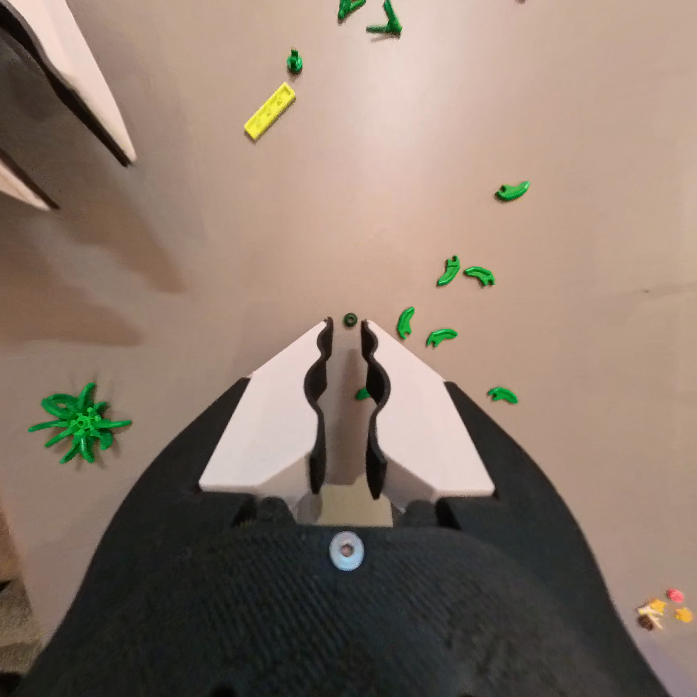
> Camera distance of point (0, 457) in millimetres?
175 millimeters
> Which is the far one, point (512, 467) or point (259, 15)?
point (259, 15)
> Estimate the extra distance from the camera to point (679, 105) compared with point (191, 497). [millimetres]
105 millimeters
> Can you tell how far point (284, 317) is from the camera in millimetres?
173 millimeters
> Let me know the depth of point (346, 155). [millimetres]
163 millimeters
> Point (191, 497) is how far from point (284, 317) in millimetres?
122 millimeters
